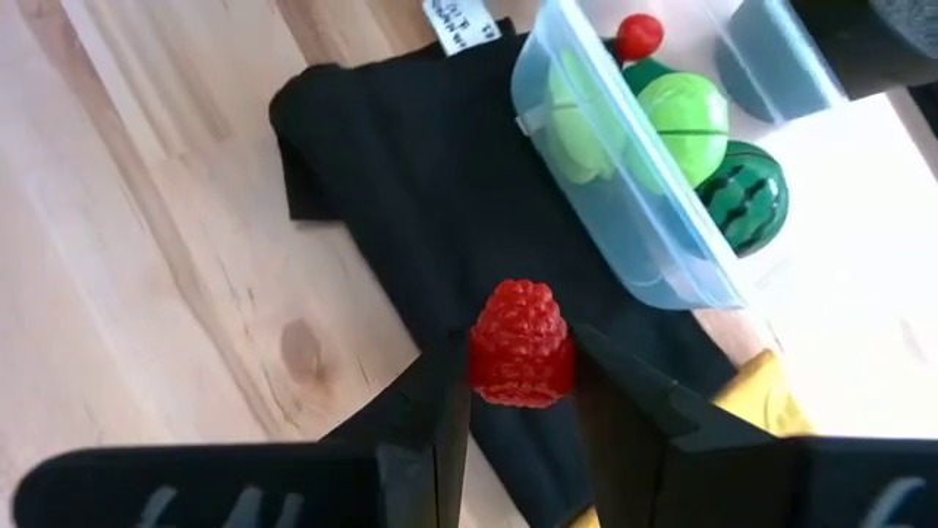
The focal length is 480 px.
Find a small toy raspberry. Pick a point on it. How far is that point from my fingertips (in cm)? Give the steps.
Where the fingertips would meet: pixel (524, 345), depth ≈ 10.9 cm
Small toy raspberry: pixel (516, 345), depth ≈ 9.6 cm
Forward = object depth − fingertip depth = 9.6 − 10.9 = -1.3 cm
Right of the fingertips ≈ -0.3 cm
Down from the fingertips ≈ -0.2 cm
Straight-line distance = √(forward² + right² + down²) = √((-1.3)² + (-0.3)² + (-0.2)²) = 1.3 cm
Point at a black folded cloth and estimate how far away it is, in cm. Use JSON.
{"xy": [425, 191], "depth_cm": 22.6}
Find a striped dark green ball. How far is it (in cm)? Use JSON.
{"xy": [740, 197], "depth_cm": 22.3}
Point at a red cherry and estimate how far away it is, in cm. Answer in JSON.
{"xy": [638, 34], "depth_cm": 25.8}
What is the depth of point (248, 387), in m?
0.208
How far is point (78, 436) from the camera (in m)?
0.187
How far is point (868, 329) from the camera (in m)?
0.314
